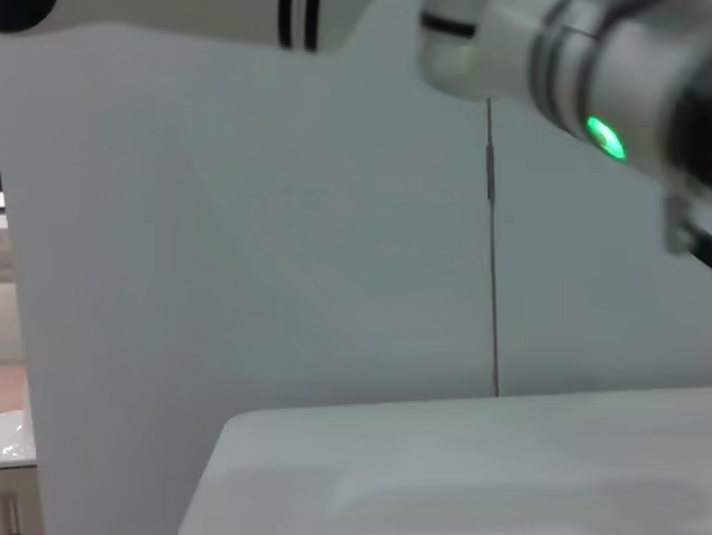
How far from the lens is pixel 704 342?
761 mm

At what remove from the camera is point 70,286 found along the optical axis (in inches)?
30.01

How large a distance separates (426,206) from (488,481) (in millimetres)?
234

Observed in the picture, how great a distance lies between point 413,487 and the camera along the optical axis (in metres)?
0.594

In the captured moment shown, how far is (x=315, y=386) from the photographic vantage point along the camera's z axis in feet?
2.544

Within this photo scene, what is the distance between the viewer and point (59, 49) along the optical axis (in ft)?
2.366

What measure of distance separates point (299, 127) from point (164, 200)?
12.1 cm

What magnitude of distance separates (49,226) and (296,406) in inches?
9.54

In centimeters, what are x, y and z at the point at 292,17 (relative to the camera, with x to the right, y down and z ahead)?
(-3.0, -11.9, 45.2)

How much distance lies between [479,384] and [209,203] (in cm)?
26.2

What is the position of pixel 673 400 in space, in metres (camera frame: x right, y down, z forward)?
(0.253, 0.106, 0.750)

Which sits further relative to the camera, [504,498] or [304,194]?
[304,194]

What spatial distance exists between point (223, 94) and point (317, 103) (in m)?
0.072

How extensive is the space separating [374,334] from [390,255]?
0.067 meters

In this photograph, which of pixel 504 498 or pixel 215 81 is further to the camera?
pixel 215 81

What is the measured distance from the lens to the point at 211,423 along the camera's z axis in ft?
2.574

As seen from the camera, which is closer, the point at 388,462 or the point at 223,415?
the point at 388,462

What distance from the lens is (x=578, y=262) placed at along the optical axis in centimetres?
74.8

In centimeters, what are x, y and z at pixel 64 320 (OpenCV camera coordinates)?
(-23.3, 4.2, 76.9)

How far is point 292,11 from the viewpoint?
44.9 centimetres

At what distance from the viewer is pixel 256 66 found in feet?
2.365
